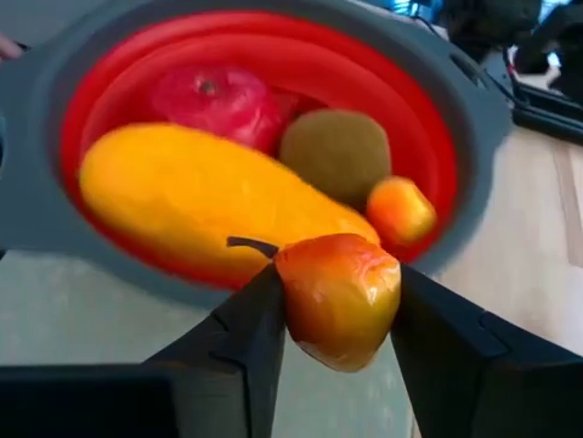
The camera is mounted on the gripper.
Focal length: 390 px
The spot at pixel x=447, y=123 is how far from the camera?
20.0 cm.

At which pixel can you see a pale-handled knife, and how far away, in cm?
Can't see any pale-handled knife.

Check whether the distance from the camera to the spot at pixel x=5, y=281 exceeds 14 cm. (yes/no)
Yes.

